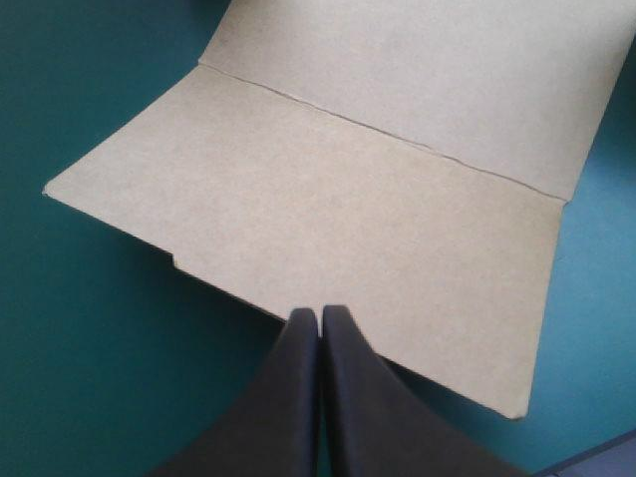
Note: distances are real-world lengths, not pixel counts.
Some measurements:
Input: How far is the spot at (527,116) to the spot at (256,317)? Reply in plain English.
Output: The distance separating the spot at (527,116) and the spot at (256,317) is roughly 13.7 cm.
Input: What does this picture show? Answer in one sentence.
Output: A creased piece of plain tan cardboard lies over a teal-green surface, with the dark tips of a gripper at the bottom of the view.
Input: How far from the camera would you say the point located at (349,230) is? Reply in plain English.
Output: The distance from the camera to the point located at (349,230) is 18.3 cm.
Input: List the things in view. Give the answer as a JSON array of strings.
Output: ["creased piece of tan cardboard", "teal-green surface", "dark gripper fingers"]
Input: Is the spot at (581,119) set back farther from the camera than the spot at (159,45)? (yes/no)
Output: No.
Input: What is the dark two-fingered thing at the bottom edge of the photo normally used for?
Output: Gripping and picking things up
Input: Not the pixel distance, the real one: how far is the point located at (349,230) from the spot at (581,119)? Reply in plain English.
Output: The point located at (349,230) and the spot at (581,119) are 10.4 cm apart.
